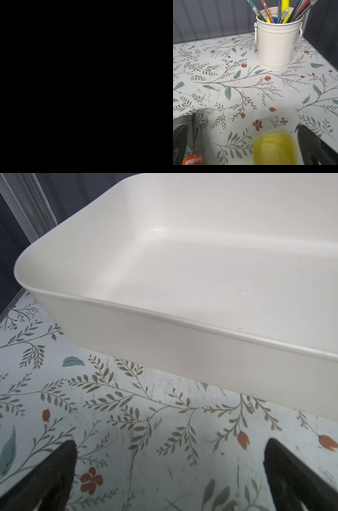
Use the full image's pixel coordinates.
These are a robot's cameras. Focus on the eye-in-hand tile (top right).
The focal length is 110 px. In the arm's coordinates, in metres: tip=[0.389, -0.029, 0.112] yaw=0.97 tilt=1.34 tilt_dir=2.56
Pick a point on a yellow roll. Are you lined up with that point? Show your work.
Yellow roll: at (275, 149)
Where the gripper would land if lowered vertically: (248, 163)
Error right in the picture: about 0.034 m
Error up in the picture: about 0.004 m
Picture right, in the arm's axes = (cos(yaw), sin(yaw)) = (cos(0.97), sin(0.97)) = (0.565, 0.825)
Picture up, in the arm's axes = (-sin(yaw), cos(yaw)) = (-0.825, 0.565)
Move = error right * picture right + error up * picture up = 0.034 * (0.565, 0.825) + 0.004 * (-0.825, 0.565) = (0.016, 0.030) m
New position = tip + move = (0.389, -0.029) + (0.016, 0.030) = (0.405, 0.001) m
Distance to move = sqrt(0.016^2 + 0.030^2) = 0.034 m
Lined up (within 0.02 m)? 0.034 >= 0.02, so no
